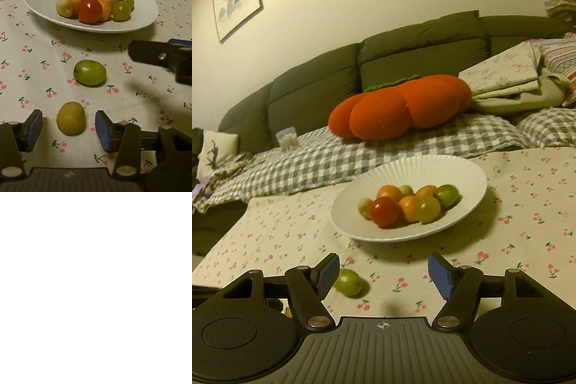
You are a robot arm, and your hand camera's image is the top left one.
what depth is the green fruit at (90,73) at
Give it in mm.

199 mm

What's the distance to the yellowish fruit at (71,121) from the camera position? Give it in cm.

16 cm

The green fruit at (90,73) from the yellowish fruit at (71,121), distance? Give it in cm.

6 cm

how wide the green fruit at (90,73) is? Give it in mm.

35 mm

